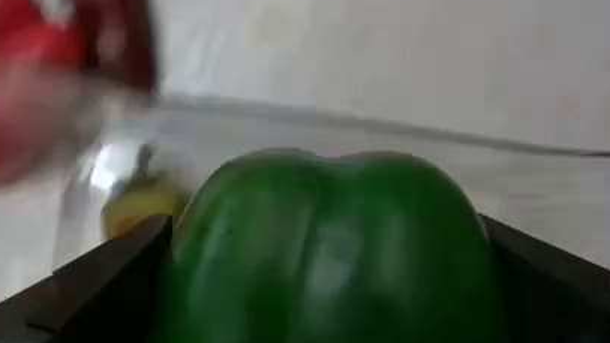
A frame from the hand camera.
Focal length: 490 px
[request] Which has the larger depth value, pixel column 48, row 226 or pixel column 122, row 271?
[reply] pixel column 48, row 226
[request] Tell me the distance from the viewpoint to pixel column 609, row 113. No need to be exact.
[reply] 28 cm
[request] Straight-line distance, pixel column 456, row 101 to pixel column 288, row 273? No need to be exact.
[reply] 21 cm
[request] I want to know how far pixel column 288, row 273 is from the camera. No need to be exact.
[reply] 8 cm
